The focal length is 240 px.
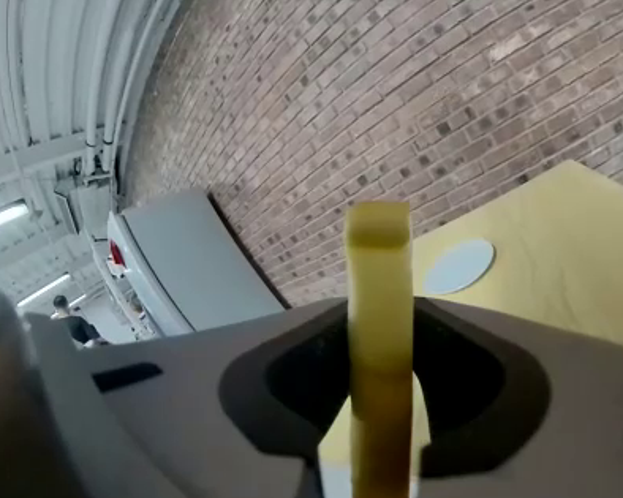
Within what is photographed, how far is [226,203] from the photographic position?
1623 millimetres

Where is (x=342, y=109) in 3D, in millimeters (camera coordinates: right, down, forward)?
(98, -543, 839)

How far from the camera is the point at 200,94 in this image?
1313mm

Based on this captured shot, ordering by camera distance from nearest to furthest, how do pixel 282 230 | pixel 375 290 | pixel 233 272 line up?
pixel 375 290, pixel 282 230, pixel 233 272

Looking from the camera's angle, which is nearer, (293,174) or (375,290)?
(375,290)

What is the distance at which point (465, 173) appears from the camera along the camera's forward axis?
2.266 ft

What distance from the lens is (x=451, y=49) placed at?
0.499 metres

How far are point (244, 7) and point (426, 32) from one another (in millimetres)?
950

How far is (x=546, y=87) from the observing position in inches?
15.08

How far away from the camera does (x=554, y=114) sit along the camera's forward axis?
41.0 centimetres

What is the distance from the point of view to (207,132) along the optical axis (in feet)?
4.639

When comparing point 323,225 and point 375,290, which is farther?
point 323,225

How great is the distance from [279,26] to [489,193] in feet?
3.774

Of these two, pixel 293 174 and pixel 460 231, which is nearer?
pixel 460 231

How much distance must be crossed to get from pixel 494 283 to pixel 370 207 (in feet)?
1.206

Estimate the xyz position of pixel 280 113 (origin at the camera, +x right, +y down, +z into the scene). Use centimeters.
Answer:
(-17.3, -61.3, 102.3)

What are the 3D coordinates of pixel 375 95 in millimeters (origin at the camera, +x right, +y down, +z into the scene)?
(209, -556, 733)

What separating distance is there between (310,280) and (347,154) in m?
0.820

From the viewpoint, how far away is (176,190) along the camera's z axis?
203.0 cm

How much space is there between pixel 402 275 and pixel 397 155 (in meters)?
0.853

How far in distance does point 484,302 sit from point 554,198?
29.2cm

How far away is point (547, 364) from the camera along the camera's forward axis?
1.70 inches

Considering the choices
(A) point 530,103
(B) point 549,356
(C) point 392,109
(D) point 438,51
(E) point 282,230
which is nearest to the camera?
(B) point 549,356
